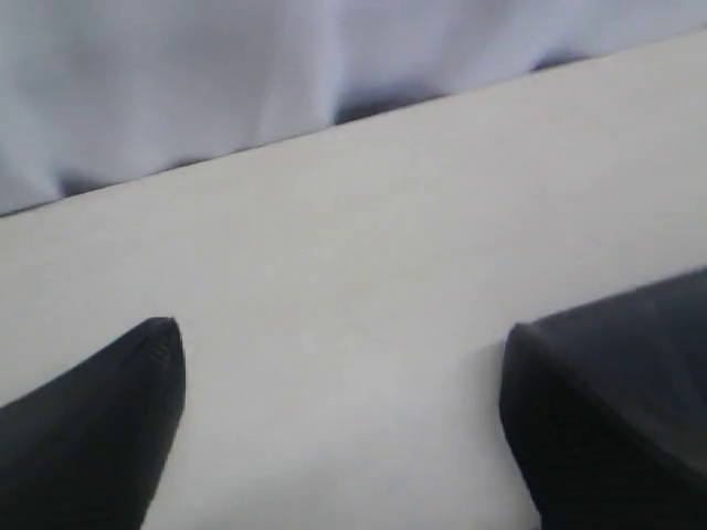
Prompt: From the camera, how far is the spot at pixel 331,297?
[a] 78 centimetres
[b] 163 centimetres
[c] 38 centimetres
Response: c

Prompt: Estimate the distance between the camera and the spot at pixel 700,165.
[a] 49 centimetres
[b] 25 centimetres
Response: a

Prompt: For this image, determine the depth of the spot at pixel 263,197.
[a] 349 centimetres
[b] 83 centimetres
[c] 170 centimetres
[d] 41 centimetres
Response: d

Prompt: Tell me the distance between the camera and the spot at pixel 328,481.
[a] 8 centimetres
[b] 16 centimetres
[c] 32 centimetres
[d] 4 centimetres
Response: c

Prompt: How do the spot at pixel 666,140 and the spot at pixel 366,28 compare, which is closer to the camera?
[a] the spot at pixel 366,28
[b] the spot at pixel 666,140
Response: a

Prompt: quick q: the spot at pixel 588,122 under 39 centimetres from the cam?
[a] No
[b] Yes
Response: a

